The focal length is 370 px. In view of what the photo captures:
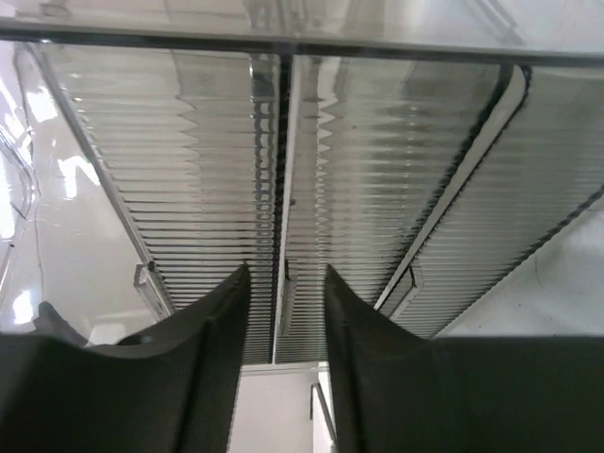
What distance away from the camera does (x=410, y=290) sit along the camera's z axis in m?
0.172

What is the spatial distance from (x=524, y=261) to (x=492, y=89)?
101 mm

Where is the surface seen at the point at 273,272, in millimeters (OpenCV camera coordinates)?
(-12, 17, 153)

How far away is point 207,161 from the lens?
0.105 metres

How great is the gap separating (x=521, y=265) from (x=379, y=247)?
0.071 meters

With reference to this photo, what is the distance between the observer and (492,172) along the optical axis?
0.113 m

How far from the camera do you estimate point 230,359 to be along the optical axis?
10.1cm

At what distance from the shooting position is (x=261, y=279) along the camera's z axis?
0.158 metres

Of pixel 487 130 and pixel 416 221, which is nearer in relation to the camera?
pixel 487 130

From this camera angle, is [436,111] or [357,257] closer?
[436,111]

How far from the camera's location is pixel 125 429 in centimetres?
4.9

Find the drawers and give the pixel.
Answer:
[180,189]

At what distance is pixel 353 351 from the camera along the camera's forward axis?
0.067 meters

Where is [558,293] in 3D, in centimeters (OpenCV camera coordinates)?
(10.0, 2.4, 14.3)

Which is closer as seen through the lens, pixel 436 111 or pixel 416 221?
pixel 436 111

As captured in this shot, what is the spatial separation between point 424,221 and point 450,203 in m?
0.011

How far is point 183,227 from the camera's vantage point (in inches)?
5.09

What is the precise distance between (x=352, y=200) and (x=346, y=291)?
29mm
